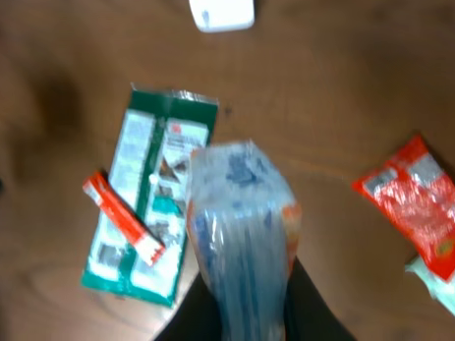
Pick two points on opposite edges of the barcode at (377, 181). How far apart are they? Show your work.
True size ≈ 4.4 cm
Endpoints: (366, 191), (393, 169)
Apparent size = √((393 − 366)² + (191 − 169)²) = 35 px
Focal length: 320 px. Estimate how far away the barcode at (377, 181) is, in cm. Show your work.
Distance = focal length × true size ÷ apparent size = 320 × 4.4 ÷ 35 = 40.2 cm
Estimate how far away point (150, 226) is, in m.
0.456
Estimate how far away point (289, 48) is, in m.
0.481
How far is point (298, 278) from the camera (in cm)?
7.4
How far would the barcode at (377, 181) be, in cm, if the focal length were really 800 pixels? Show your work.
Distance = focal length × true size ÷ apparent size = 800 × 4.4 ÷ 35 = 100.6 cm
